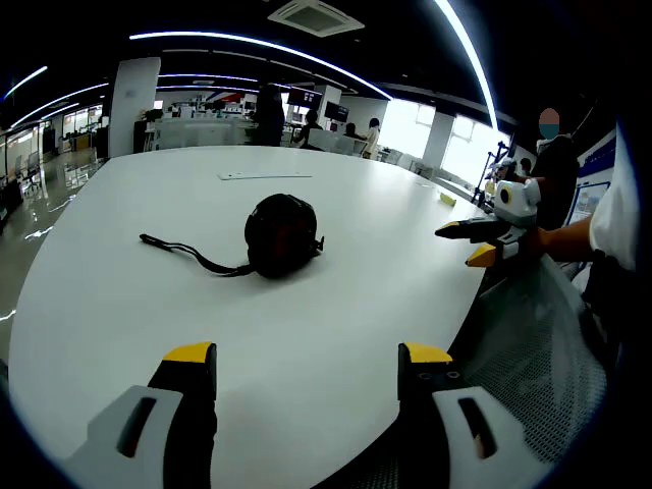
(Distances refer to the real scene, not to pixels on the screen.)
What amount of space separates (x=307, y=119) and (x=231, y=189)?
2.987m

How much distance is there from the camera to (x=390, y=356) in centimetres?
18.4

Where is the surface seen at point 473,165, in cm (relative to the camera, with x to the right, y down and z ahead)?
(382.0, -202.0, 395.9)

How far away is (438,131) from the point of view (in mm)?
4432

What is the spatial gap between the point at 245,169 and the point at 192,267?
1.521 feet

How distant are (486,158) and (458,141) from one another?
87.4 cm

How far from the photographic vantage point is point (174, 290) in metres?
0.188

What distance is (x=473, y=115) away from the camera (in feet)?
11.918

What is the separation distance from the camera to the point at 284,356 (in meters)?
0.166

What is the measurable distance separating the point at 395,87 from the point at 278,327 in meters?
6.687

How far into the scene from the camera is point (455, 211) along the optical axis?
871 millimetres

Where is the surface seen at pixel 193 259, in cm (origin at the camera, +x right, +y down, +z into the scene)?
(-15.7, 1.5, 23.6)

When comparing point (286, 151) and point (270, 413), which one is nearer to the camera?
point (270, 413)

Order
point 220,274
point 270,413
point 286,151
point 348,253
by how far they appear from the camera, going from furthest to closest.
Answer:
1. point 286,151
2. point 348,253
3. point 220,274
4. point 270,413

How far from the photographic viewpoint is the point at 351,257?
321mm

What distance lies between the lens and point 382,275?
0.973ft

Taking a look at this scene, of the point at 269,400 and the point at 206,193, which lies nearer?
the point at 269,400

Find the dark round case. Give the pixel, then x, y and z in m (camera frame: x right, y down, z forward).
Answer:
(282, 235), at (-0.039, -0.013, 0.229)
